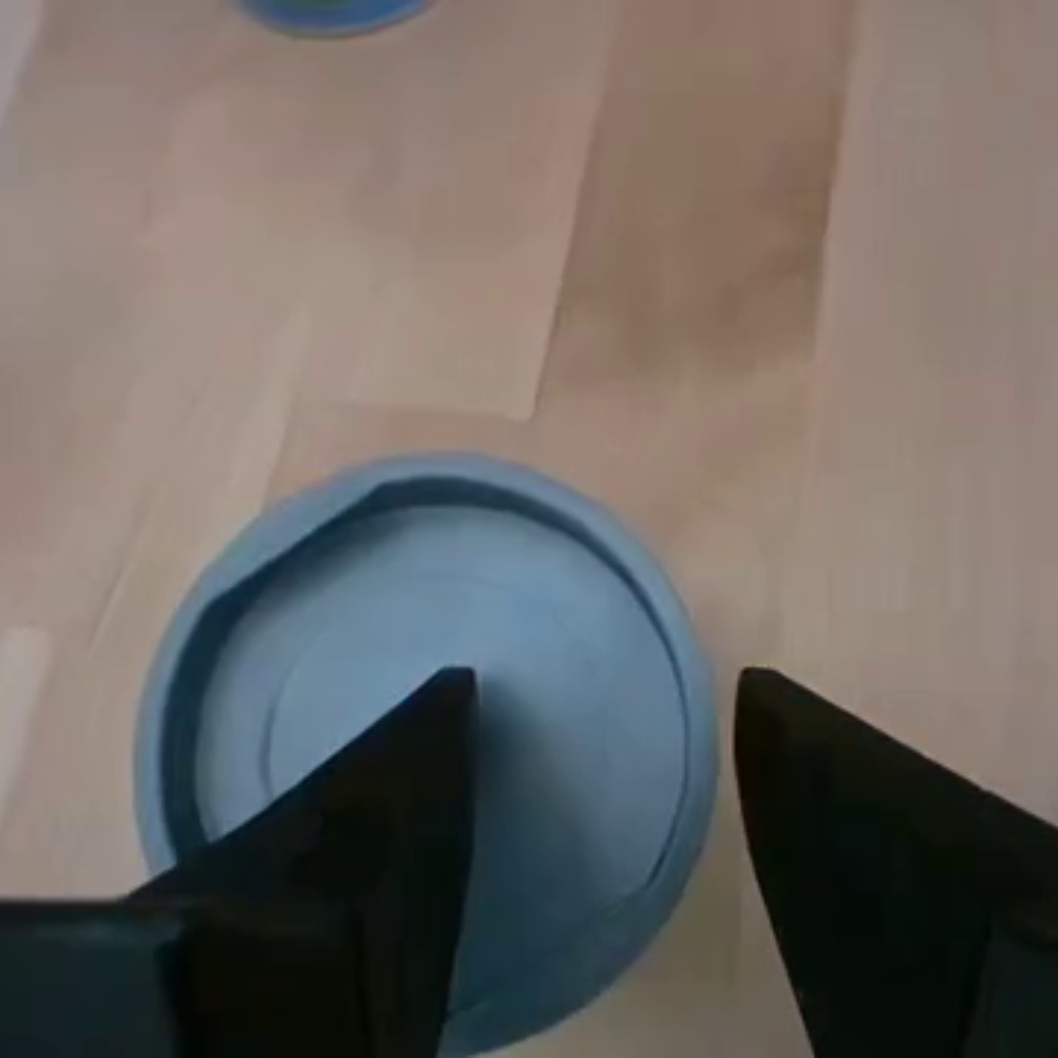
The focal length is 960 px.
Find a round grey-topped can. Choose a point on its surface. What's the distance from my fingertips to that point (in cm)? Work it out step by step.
Where the fingertips would meet: at (602, 705), depth: about 11.0 cm
Round grey-topped can: at (436, 559), depth: about 11.4 cm
Ahead = object depth - fingertip depth = 11.4 - 11.0 = 0.4 cm
Right of the fingertips: about -1.9 cm
Down from the fingertips: about -1.7 cm
Total distance = sqrt(ahead^2 + right^2 + down^2) = sqrt(0.4^2 + (-1.9)^2 + (-1.7)^2) = 2.6 cm
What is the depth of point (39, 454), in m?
0.190
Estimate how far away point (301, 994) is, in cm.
4.8
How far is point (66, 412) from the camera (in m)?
0.192
